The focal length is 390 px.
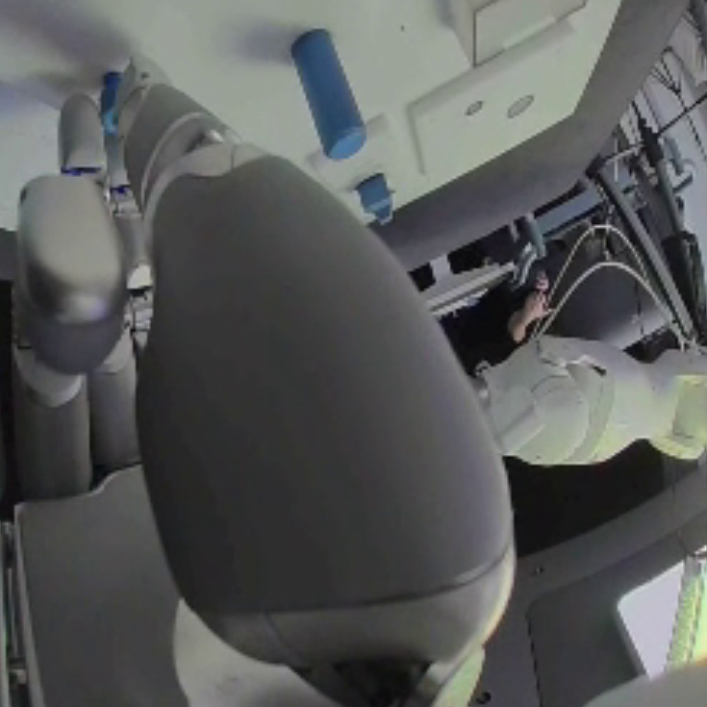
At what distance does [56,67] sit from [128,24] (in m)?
0.031

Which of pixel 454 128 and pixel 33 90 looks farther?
pixel 454 128

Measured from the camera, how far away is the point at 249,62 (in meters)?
0.134

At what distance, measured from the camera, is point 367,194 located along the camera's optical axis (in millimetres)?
277

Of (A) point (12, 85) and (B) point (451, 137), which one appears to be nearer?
(A) point (12, 85)

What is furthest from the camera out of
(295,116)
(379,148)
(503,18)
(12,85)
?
(379,148)

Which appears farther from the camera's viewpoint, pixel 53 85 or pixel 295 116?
pixel 295 116

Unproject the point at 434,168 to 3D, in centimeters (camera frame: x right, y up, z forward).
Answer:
(7.3, 11.8, 31.6)

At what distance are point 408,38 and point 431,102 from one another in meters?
0.058

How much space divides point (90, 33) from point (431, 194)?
0.348 m

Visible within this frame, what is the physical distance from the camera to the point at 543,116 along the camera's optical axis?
316mm

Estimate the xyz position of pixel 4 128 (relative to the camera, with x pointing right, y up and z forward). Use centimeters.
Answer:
(-13.8, 6.8, 10.0)

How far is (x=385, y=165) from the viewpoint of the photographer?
10.67 inches

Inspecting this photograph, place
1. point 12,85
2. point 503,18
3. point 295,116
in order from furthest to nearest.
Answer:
point 295,116 → point 503,18 → point 12,85

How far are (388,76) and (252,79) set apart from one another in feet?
0.250

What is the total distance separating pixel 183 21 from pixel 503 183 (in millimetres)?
442

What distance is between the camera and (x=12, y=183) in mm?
129

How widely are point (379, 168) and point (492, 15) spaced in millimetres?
138

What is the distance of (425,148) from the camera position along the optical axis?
271mm

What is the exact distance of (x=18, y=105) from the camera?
0.095 metres

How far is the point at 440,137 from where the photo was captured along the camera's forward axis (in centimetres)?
26.1

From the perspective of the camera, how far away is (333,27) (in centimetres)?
13.7

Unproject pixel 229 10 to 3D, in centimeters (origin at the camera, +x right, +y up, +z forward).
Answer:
(-3.8, 9.5, 10.7)
